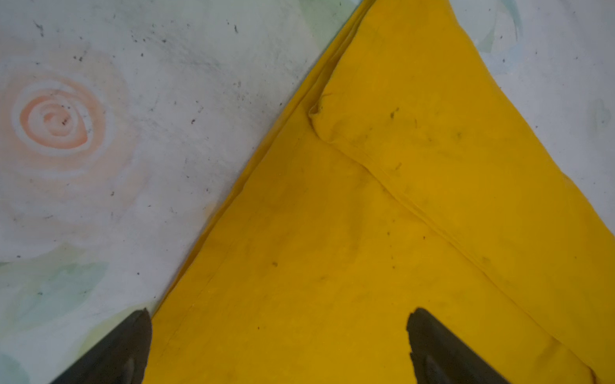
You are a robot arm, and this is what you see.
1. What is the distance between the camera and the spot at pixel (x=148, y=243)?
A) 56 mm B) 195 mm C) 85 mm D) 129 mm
D
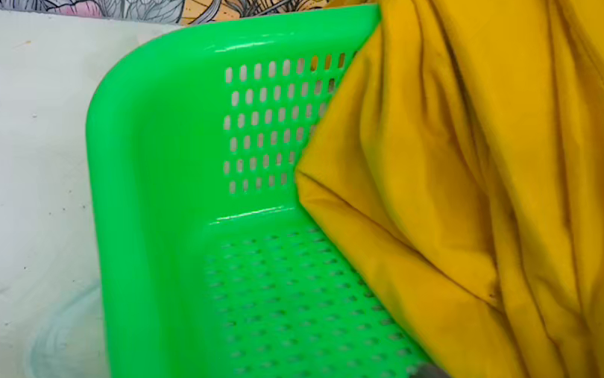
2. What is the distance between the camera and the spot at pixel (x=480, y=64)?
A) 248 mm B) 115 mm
A
